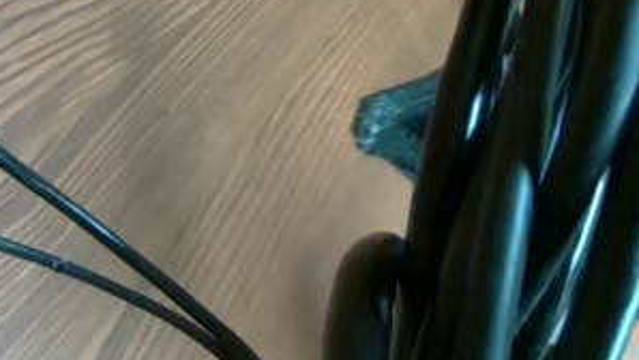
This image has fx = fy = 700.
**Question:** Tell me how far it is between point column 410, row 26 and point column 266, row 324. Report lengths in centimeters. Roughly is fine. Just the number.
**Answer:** 41

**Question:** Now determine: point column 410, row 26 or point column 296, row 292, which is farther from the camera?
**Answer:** point column 410, row 26

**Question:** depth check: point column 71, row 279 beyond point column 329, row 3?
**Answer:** no

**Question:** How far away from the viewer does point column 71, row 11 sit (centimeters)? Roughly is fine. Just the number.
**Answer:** 42

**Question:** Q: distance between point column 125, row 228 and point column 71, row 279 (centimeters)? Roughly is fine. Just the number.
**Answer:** 4

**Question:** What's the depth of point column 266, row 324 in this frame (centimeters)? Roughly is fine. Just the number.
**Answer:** 50

